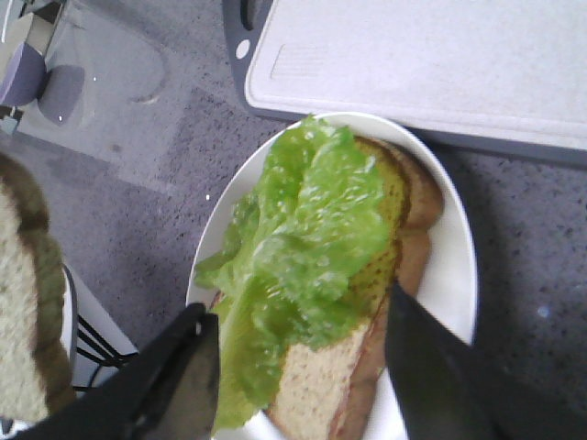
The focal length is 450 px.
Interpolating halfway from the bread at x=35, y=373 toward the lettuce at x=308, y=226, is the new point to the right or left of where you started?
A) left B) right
B) right
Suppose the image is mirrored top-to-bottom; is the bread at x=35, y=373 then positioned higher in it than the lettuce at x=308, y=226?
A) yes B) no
A) yes
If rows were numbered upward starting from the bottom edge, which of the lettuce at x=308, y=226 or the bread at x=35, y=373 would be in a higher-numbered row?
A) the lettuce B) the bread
A) the lettuce
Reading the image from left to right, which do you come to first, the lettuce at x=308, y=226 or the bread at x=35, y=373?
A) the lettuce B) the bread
B) the bread
